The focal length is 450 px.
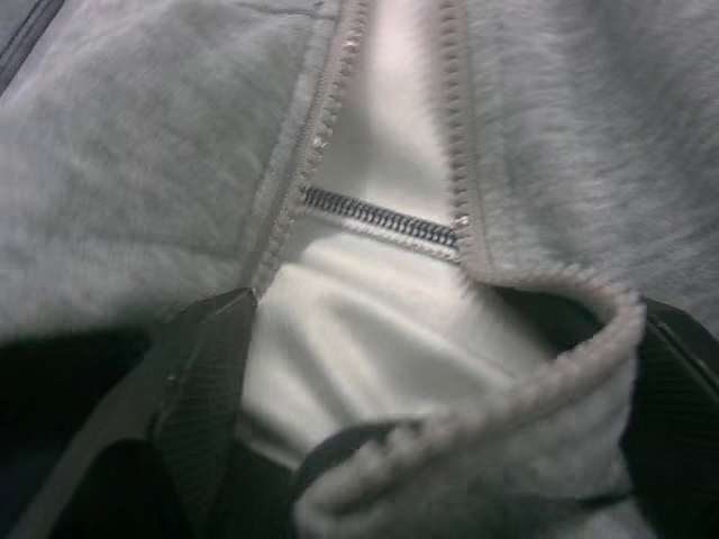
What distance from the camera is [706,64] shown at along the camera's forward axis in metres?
0.077

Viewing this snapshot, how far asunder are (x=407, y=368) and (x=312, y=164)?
5.2cm

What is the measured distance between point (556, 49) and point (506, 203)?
36 millimetres

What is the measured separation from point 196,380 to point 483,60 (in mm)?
89

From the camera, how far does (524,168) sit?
0.308 ft

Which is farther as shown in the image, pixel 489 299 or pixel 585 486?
pixel 489 299

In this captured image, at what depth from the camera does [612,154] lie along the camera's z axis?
8.9 centimetres

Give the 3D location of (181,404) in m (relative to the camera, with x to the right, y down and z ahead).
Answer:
(-0.026, 0.019, 0.064)

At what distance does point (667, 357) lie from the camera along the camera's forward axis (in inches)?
2.67

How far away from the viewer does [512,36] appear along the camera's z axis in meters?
0.098

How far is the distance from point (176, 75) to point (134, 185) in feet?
0.083

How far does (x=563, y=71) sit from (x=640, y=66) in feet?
0.049

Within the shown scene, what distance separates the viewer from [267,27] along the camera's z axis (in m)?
0.099

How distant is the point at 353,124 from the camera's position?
0.356ft

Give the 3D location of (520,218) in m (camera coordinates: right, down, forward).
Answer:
(0.033, -0.011, 0.092)

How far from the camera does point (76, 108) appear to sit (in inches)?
3.16

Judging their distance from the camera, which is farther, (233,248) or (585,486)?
(233,248)

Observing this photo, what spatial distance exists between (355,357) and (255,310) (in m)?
0.024

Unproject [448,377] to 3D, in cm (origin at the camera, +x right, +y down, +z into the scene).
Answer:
(1.8, 2.1, 8.7)

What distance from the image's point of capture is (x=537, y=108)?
0.310ft
